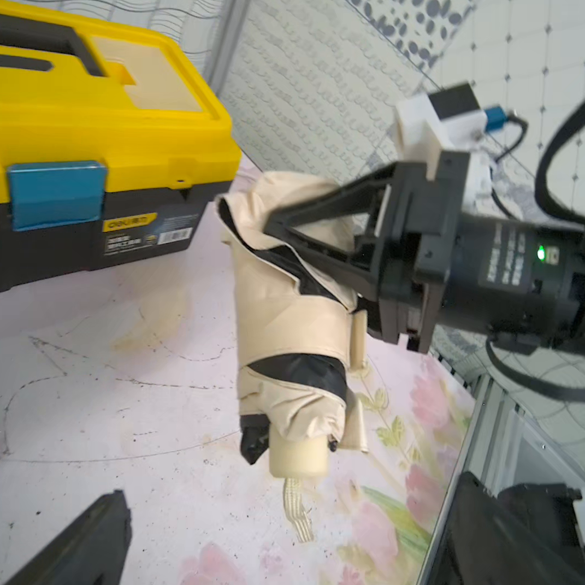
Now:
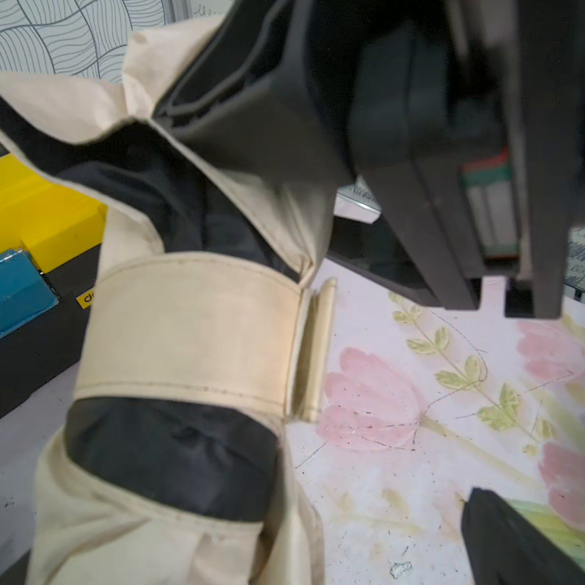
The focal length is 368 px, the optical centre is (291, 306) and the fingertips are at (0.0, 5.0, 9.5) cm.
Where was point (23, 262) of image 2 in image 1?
[99, 176]
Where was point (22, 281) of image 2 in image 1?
[88, 190]
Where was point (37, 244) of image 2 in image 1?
[115, 167]
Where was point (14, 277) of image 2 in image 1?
[86, 185]
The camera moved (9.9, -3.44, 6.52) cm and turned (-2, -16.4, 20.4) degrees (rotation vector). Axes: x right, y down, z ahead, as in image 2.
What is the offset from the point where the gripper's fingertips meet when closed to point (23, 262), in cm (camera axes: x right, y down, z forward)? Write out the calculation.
Match in image 1: (99, 176)
Lens distortion: small
With the camera's turn undone = (99, 176) rotated by (2, 16.4, -20.4) degrees = (185, 227)
Disparity in x = 185 - 23 = 162 px
Pixels from centre = 185 - 291 = -106 px
Depth = (focal length · move right - pixels from centre · move ahead) / disparity = (368 · 9.9 - (-106) · 6.52) / 162 = (3643.2 - (-691.12)) / 162 = 4334.32 / 162 = 26.8 cm
Right of the camera ≈ -19.6 cm
Down from the camera ≈ -3.0 cm
Offset = (right, down, depth) - fingertips = (-19.6, -3.0, 26.8) - (0.0, 5.0, 9.5) = (-19.6, -8.0, 17.3) cm
Between the fingers? no
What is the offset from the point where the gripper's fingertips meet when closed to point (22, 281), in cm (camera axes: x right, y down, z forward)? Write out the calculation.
Match in image 1: (88, 190)
Lens distortion: small
With the camera's turn undone = (88, 190) rotated by (2, 16.4, -20.4) degrees = (181, 243)
Disparity in x = 181 - 22 = 159 px
Pixels from centre = 181 - 291 = -110 px
Depth = (focal length · move right - pixels from centre · move ahead) / disparity = (368 · 9.9 - (-110) · 6.52) / 159 = (3643.2 - (-717.2)) / 159 = 4360.4 / 159 = 27.4 cm
Right of the camera ≈ -20.1 cm
Down from the camera ≈ -1.7 cm
Offset = (right, down, depth) - fingertips = (-20.1, -1.7, 27.4) - (0.0, 5.0, 9.5) = (-20.1, -6.7, 17.9) cm
Between the fingers? no
